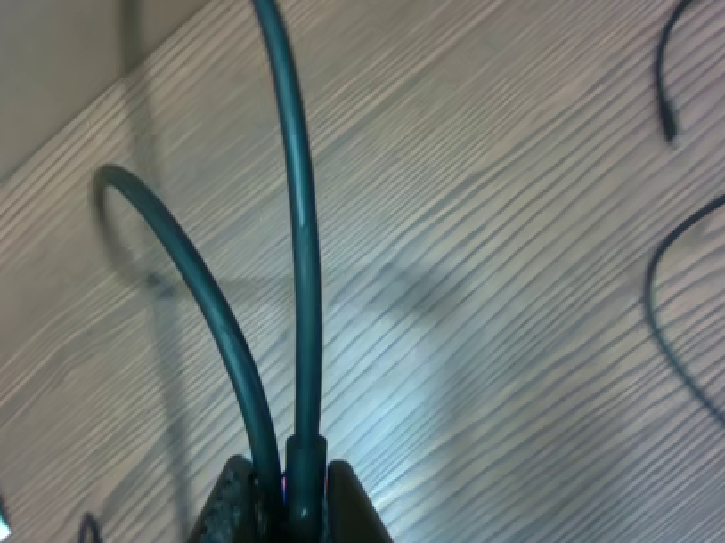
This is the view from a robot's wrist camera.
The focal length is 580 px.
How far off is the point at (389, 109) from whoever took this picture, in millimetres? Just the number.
426

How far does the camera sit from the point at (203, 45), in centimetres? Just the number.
46.0

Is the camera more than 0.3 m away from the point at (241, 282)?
Yes

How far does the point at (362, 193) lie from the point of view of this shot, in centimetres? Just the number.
41.5

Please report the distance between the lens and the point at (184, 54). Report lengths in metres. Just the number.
0.460

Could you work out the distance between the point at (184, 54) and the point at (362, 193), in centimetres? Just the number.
19.4

